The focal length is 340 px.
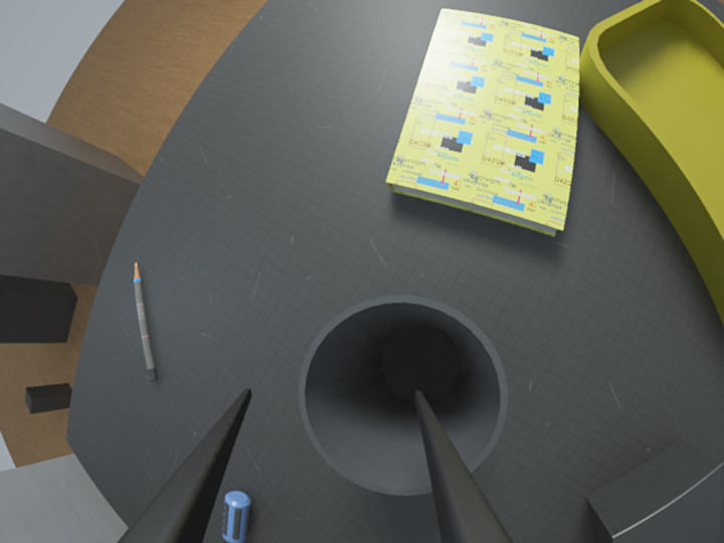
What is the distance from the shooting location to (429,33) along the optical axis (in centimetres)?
25.1

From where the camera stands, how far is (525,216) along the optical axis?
7.77 inches

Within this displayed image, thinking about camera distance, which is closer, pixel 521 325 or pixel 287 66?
pixel 521 325

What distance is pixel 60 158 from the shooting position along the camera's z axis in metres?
0.86

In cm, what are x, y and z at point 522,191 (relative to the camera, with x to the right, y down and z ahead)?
(10.5, -5.3, 19.9)

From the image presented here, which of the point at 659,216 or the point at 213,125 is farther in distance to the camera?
the point at 213,125

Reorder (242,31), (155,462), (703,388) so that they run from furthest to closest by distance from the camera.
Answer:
(242,31)
(155,462)
(703,388)

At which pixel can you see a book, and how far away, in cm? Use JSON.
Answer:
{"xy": [493, 121], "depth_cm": 20.9}

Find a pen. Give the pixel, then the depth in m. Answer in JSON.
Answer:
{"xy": [144, 326], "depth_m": 0.290}

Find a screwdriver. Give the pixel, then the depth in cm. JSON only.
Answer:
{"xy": [235, 517], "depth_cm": 22.4}

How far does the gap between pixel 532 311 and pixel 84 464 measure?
1.988 ft

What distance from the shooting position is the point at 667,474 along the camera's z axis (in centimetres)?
13.6

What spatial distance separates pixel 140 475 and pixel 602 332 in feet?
1.60

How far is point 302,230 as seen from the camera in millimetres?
259

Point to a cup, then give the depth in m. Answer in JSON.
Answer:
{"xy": [382, 381], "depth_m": 0.219}

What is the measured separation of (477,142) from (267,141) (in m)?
0.18

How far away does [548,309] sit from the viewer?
205 millimetres

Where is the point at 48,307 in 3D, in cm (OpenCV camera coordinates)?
(-197.0, 22.4, 145.1)

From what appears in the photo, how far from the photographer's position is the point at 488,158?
0.681 feet

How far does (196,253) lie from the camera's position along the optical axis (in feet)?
0.94

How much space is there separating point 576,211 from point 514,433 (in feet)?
0.54
